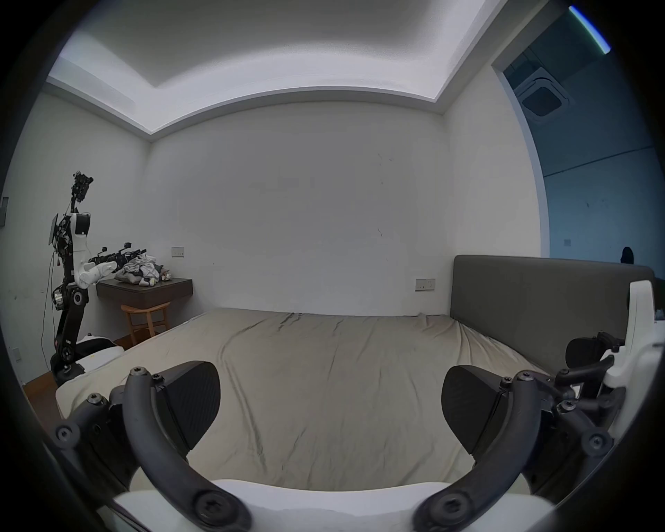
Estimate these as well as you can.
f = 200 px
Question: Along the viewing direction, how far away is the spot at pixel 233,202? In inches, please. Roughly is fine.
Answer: About 57 inches

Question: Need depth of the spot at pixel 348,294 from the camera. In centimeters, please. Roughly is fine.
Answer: About 148 centimeters

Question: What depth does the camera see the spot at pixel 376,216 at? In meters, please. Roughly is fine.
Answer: About 1.43 meters

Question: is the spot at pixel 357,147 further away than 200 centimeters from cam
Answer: No

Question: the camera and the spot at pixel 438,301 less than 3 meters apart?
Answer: Yes

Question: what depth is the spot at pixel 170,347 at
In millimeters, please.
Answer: About 732 millimeters

